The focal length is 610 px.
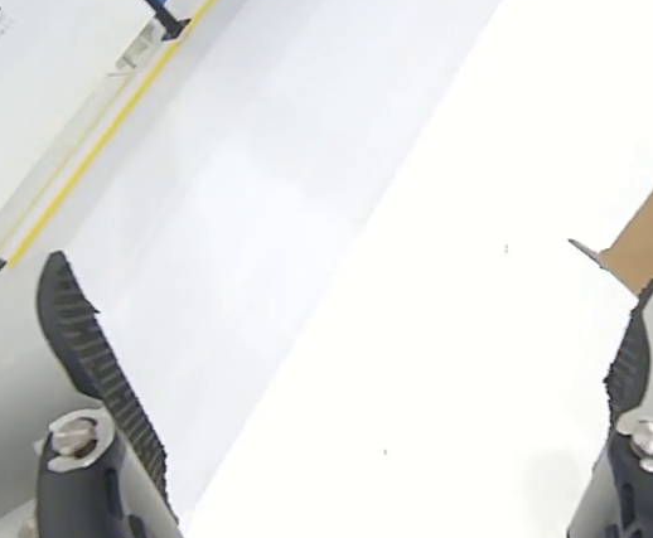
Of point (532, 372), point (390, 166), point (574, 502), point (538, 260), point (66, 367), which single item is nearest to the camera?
point (66, 367)

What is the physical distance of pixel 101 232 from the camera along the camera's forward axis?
2.41 metres

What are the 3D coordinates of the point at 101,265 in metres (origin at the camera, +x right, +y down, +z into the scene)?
(-0.809, -0.012, 2.272)

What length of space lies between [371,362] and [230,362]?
1205 millimetres

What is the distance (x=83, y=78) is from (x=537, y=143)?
2.85 meters

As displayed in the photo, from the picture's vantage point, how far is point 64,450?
0.08 metres

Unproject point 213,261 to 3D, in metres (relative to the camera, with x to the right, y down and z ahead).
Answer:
(-0.344, -0.022, 1.911)

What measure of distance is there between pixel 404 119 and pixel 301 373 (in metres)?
1.40

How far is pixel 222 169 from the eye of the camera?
2172 mm

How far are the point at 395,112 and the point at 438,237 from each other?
4.567 ft

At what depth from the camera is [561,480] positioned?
344 millimetres

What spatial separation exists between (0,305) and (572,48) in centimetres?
55.5

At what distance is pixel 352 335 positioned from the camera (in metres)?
0.50

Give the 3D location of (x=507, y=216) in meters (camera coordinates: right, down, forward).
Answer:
(0.144, -0.042, 0.473)

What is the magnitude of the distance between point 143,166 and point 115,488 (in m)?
2.59

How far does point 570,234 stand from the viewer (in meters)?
0.43

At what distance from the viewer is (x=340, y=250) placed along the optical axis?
5.347 ft

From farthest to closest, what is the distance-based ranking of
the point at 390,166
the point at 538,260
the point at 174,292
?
1. the point at 174,292
2. the point at 390,166
3. the point at 538,260

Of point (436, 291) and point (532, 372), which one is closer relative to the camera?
point (532, 372)

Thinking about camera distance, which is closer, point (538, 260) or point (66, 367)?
point (66, 367)

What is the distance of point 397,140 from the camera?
5.713ft

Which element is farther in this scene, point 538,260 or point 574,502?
point 538,260

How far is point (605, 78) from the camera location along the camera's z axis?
1.613 ft
